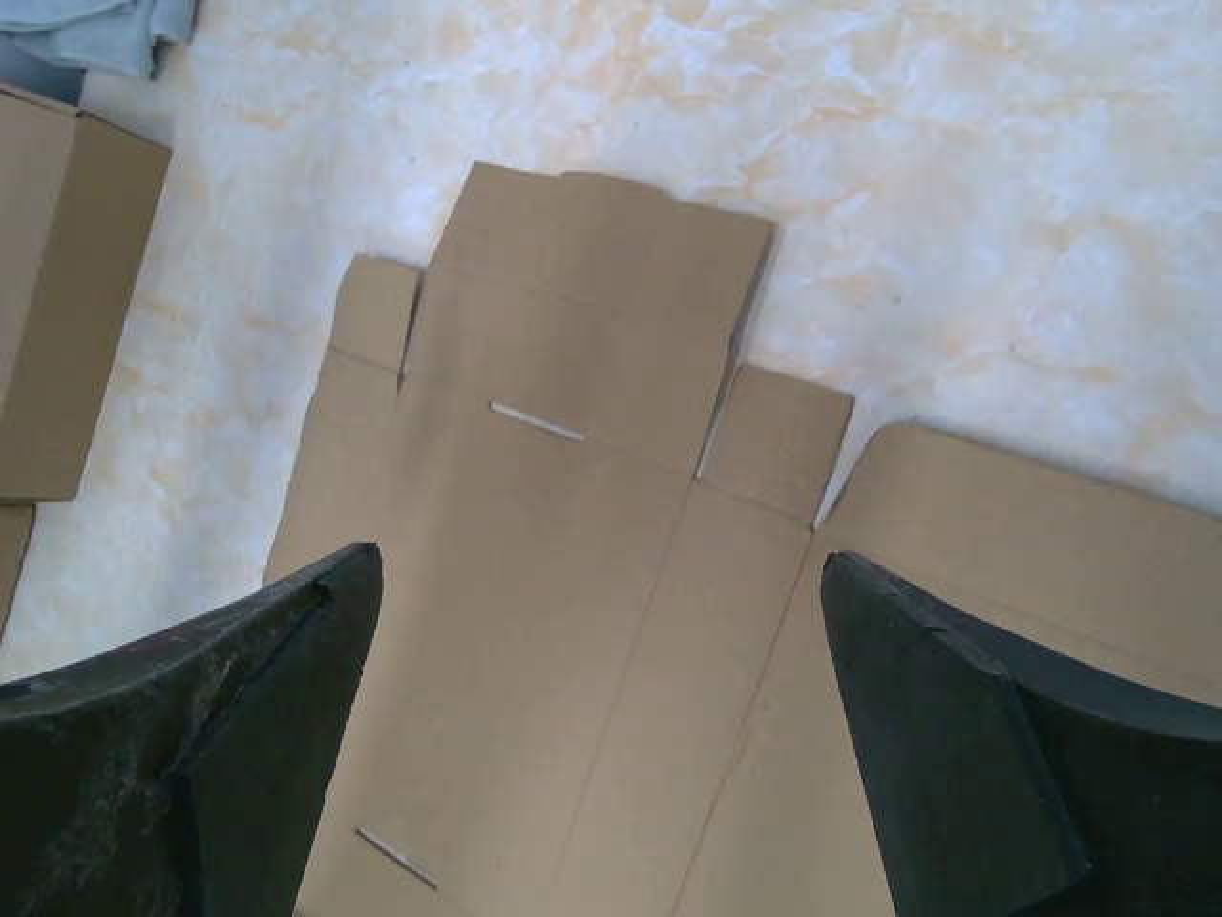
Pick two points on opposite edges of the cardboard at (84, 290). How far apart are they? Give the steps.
True span ≈ 23.1 cm
Opposite edges: (84, 115), (84, 459)
Span in the image = 459 - 115 = 344 px
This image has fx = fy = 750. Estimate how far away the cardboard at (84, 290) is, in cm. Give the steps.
Depth = focal length × true span / span in the image = 750 × 23.1 / 344 = 50.4 cm
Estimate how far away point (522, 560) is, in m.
0.389
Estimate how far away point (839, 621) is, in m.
0.138
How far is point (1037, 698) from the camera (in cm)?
7.5
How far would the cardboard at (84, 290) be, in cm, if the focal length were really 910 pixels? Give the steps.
Depth = focal length × true span / span in the image = 910 × 23.1 / 344 = 61.1 cm
